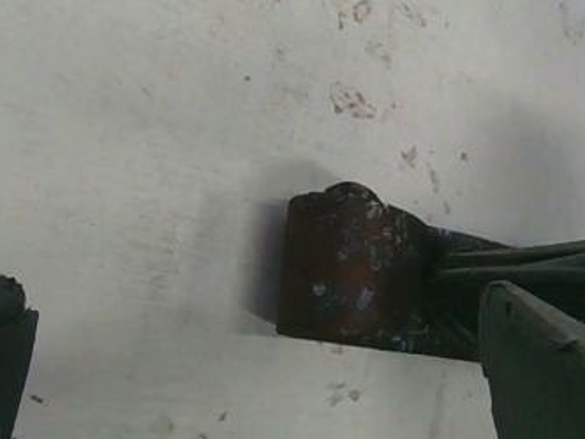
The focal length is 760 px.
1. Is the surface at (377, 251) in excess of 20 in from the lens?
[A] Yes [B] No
[B] No
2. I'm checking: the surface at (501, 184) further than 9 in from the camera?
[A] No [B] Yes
[B] Yes
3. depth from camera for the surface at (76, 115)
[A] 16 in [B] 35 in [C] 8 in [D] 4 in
[C] 8 in
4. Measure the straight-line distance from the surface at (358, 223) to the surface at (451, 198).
4 in.
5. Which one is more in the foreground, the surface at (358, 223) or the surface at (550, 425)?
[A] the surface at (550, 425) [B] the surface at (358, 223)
[A] the surface at (550, 425)
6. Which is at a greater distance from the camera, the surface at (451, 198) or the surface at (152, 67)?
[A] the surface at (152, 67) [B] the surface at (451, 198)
[B] the surface at (451, 198)
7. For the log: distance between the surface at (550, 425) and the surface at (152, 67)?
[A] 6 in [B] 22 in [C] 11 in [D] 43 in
[A] 6 in
